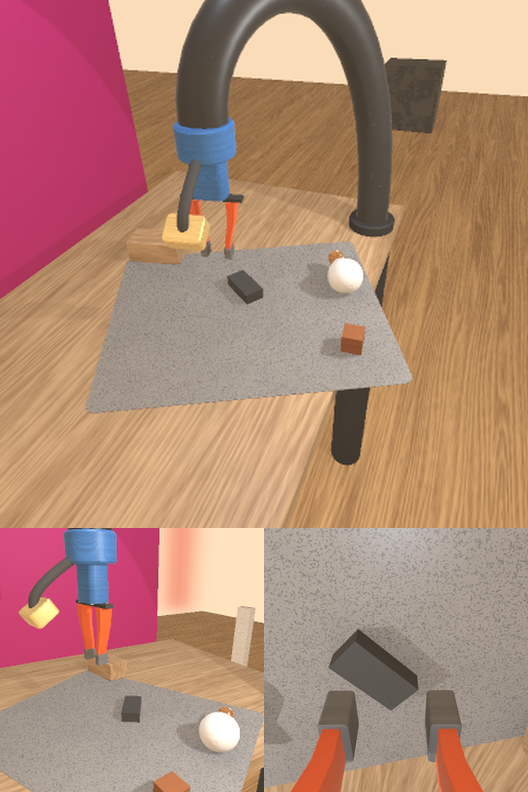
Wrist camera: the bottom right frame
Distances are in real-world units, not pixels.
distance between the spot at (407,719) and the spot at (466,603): 0.13 m
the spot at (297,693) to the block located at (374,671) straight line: 0.09 m
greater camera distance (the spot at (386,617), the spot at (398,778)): the spot at (398,778)
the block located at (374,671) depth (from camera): 0.22 m
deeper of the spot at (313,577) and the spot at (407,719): the spot at (407,719)
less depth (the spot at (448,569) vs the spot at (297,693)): the spot at (448,569)
